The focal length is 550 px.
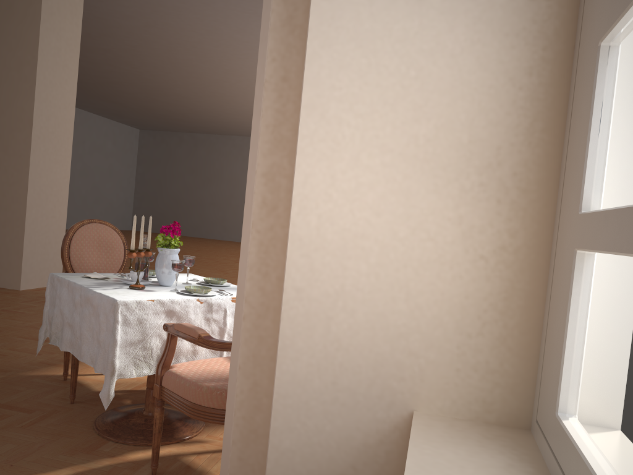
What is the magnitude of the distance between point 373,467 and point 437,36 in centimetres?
59

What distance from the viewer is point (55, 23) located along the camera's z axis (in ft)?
19.7

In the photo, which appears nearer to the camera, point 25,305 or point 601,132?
point 601,132

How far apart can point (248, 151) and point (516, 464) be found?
67.8ft

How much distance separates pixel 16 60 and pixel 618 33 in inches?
260

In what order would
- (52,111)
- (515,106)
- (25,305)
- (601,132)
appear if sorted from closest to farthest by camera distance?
1. (601,132)
2. (515,106)
3. (25,305)
4. (52,111)

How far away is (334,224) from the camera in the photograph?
2.50ft

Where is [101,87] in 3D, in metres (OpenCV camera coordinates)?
(-5.63, -4.10, 14.35)

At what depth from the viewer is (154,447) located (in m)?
2.13

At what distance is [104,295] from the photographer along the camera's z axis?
7.06 feet

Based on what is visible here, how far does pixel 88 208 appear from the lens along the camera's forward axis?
62.6 ft

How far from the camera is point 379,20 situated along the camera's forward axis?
743 mm

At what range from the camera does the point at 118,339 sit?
81.5 inches

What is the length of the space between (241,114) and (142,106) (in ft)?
9.94

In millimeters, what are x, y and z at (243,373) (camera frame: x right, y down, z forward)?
(-132, 233, 987)

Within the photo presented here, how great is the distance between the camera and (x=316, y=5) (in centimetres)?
76

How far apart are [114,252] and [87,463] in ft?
4.66

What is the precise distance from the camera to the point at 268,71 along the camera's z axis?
97cm

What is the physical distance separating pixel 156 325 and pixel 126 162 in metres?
20.3

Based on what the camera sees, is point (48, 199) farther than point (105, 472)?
Yes

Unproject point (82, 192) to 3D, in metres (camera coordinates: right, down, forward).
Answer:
(-7.97, -1.78, 18.68)

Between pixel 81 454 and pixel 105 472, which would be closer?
pixel 105 472

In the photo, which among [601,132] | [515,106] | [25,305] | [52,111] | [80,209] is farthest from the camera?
[80,209]
